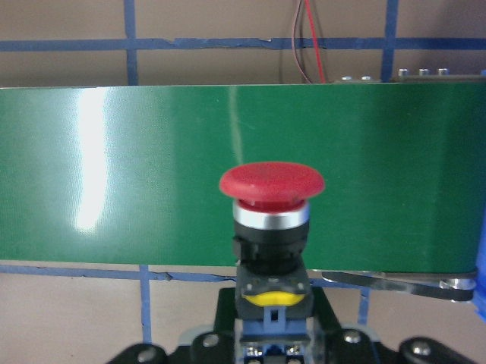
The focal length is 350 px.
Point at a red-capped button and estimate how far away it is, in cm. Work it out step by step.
Pixel: (266, 186)
Edges: (219, 186), (323, 186)
Apparent size = 323 - 219 = 104 px
True size ≈ 4.1 cm
Depth = focal length * true size / apparent size = 350 * 4.1 / 104 = 13.8 cm
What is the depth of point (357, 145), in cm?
26.4
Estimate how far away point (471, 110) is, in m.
0.252
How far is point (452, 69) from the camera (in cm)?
31.1
